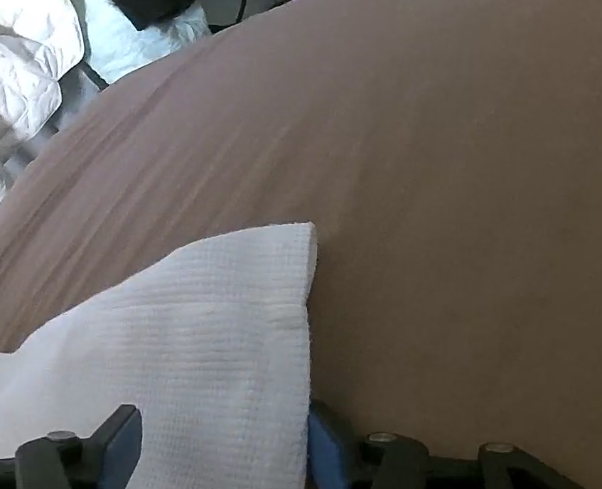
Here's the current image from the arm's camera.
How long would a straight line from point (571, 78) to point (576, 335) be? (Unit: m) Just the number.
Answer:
0.118
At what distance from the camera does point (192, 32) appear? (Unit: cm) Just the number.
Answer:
116.5
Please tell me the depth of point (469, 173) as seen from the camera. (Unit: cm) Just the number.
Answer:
18.7
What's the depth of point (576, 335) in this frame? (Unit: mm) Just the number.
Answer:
125
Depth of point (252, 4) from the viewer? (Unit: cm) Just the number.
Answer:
161.3
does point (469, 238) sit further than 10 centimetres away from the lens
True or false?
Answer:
true
